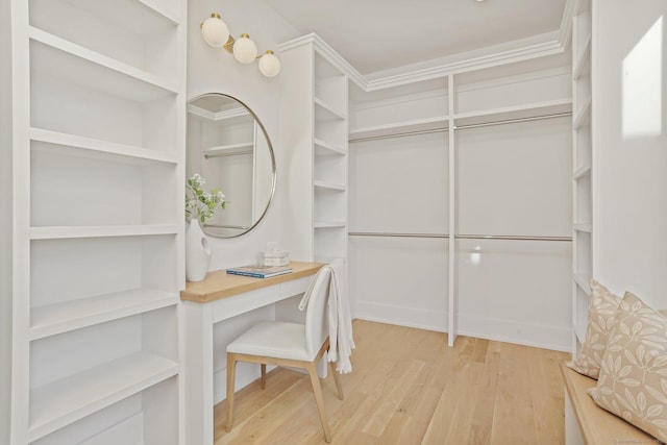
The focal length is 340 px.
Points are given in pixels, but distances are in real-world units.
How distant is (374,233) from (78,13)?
98.1 inches

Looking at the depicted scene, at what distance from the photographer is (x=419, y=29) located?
2.61 m

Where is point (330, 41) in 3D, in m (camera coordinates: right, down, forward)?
(-0.02, -1.48, 2.80)

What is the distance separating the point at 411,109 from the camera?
335 cm

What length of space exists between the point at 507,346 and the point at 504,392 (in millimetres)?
855

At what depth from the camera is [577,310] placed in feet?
6.64

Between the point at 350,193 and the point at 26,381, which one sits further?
the point at 350,193

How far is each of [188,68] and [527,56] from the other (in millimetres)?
2345

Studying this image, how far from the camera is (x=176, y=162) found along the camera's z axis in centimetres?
148

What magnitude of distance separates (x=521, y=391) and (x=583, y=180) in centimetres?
135

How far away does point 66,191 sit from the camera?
4.42 feet

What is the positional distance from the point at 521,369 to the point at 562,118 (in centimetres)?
196

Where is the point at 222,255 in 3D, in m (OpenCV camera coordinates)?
(-0.67, 0.20, 2.07)

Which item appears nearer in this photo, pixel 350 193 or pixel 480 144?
pixel 480 144

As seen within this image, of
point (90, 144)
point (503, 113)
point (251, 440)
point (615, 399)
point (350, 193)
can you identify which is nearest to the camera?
point (615, 399)

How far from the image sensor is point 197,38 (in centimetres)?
190

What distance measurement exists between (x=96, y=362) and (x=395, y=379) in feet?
5.53

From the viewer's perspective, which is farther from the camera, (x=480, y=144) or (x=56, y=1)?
(x=480, y=144)

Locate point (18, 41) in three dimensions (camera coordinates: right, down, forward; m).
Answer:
(-0.93, -0.53, 1.01)

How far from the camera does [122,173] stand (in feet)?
5.04

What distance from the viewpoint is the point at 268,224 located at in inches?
95.2

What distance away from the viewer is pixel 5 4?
1.03 meters

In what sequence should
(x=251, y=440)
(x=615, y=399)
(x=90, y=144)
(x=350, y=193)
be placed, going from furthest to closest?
(x=350, y=193) > (x=251, y=440) > (x=90, y=144) > (x=615, y=399)
